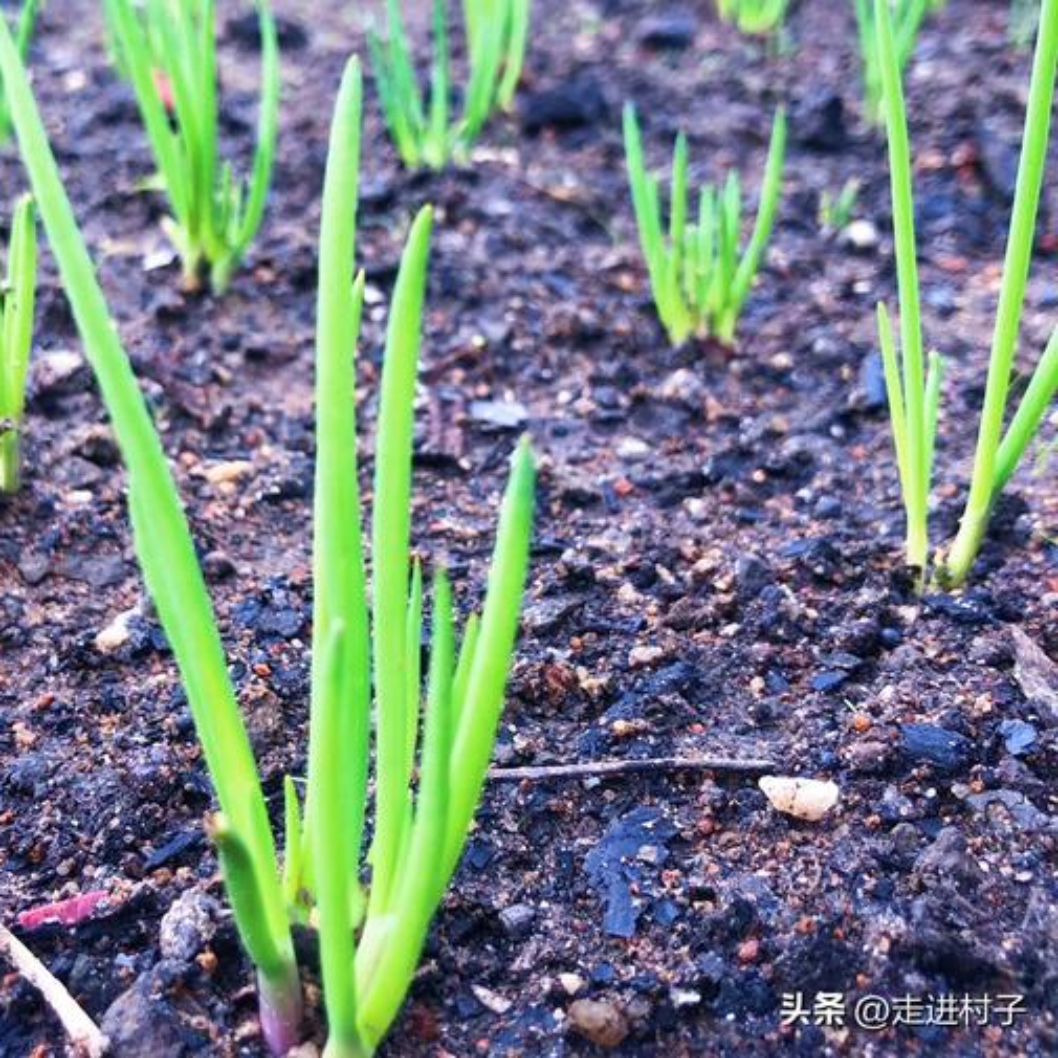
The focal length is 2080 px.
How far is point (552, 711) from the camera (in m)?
0.426
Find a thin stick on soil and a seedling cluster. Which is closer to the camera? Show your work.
Thin stick on soil: pixel (633, 767), depth ~ 40.6 cm
Seedling cluster: pixel (336, 631), depth ~ 29.8 cm
Depths: 29.8 < 40.6
Closer: seedling cluster
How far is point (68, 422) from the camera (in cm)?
51.8
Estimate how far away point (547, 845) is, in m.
0.394
